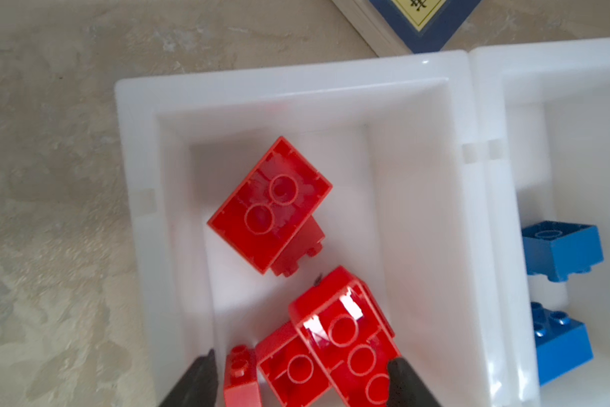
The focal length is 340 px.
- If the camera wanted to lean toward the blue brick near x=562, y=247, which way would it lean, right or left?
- right
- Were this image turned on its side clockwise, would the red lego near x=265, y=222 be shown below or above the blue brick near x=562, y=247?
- above
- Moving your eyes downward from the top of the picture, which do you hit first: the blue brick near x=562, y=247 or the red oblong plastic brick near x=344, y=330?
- the blue brick
